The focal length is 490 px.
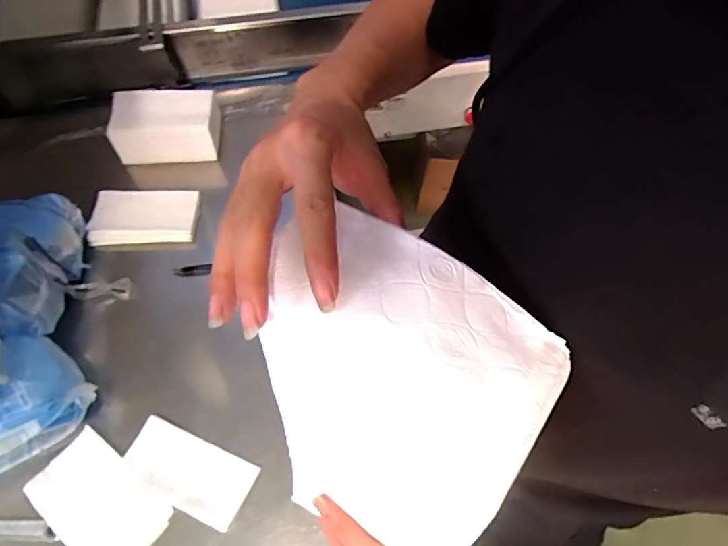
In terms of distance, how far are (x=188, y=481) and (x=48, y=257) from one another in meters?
0.343

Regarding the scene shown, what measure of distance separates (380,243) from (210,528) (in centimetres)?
47.5

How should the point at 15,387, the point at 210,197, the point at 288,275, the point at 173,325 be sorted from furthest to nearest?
the point at 210,197, the point at 173,325, the point at 15,387, the point at 288,275

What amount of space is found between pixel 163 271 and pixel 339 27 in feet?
2.159

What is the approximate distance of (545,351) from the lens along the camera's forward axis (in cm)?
24.7

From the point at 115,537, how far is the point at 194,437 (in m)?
0.132

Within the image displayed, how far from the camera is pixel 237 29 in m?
0.934

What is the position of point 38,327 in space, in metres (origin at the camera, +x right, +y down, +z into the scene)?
(-0.408, 0.068, 0.611)

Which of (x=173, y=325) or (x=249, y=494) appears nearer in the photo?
(x=249, y=494)

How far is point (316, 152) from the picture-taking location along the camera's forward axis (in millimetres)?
251

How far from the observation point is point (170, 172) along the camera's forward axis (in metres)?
0.824

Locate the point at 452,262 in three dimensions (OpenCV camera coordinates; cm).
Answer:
(4.7, -0.5, 25.8)

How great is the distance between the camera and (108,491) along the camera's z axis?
566 mm

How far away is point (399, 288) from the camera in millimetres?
244

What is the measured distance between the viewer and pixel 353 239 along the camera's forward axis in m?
0.270

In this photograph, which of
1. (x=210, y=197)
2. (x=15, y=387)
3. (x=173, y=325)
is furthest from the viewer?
(x=210, y=197)

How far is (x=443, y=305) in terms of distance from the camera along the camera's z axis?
0.800ft

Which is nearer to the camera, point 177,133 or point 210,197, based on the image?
point 177,133

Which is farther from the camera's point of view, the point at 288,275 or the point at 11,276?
the point at 11,276

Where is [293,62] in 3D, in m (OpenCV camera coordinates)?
(-0.150, -0.453, 1.054)

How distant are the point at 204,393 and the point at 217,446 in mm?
75

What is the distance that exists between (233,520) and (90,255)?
43.9 cm

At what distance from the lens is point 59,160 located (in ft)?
2.790
